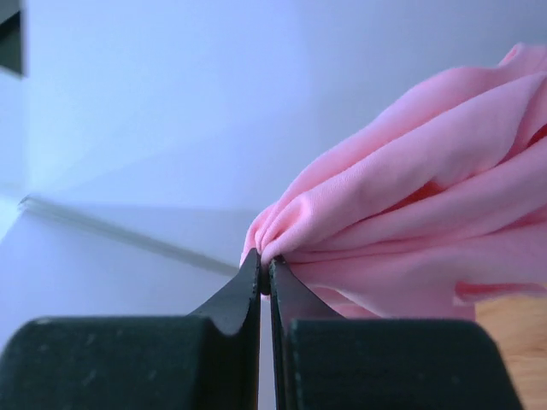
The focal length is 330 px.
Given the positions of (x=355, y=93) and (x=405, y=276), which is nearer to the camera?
(x=405, y=276)

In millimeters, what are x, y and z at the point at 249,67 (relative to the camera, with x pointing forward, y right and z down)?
(587, -37, -242)

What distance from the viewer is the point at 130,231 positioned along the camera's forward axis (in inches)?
39.39

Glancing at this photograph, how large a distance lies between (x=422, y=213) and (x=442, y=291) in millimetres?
41

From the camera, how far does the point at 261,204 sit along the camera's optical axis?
0.887 m

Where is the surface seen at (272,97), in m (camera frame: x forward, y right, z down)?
(0.632, 0.005, -0.202)

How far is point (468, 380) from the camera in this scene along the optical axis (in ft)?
0.097

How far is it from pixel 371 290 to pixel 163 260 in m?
1.009

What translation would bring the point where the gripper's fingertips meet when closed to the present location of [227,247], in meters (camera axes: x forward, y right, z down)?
(0.904, -0.132, 0.119)

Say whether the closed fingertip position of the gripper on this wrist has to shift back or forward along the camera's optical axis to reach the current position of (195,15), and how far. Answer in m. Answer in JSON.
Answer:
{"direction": "forward", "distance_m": 0.372}

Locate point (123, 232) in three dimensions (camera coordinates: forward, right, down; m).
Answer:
(1.002, -0.444, 0.089)

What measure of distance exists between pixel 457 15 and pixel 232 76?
1.233 ft

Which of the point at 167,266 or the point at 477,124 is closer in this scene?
the point at 477,124

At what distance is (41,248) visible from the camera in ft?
2.946

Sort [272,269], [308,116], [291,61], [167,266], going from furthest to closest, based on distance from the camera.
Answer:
[167,266] > [308,116] > [291,61] > [272,269]

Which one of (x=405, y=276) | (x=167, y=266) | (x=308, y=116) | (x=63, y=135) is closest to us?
(x=405, y=276)

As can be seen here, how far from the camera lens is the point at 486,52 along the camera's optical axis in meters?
0.546

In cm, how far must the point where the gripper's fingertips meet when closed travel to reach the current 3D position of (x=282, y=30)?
48.9

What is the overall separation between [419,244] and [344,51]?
50.4 cm

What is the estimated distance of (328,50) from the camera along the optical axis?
1.822 feet

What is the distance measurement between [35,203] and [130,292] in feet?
1.189

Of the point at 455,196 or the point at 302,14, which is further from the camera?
the point at 302,14

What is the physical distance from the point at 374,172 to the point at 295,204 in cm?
3.2

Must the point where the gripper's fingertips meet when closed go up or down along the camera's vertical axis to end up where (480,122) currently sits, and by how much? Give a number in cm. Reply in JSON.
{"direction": "up", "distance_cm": 5.2}

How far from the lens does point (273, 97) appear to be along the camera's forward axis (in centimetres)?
63.1

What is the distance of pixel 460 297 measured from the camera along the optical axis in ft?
0.489

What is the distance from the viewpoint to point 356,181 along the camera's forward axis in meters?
0.124
